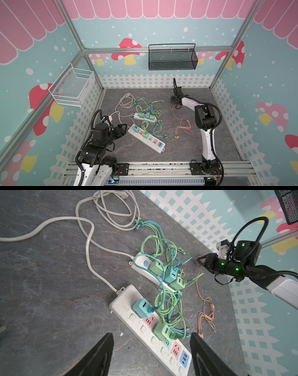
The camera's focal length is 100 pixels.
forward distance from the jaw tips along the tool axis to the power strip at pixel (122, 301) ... 151mm
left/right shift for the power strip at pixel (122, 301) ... 68mm left
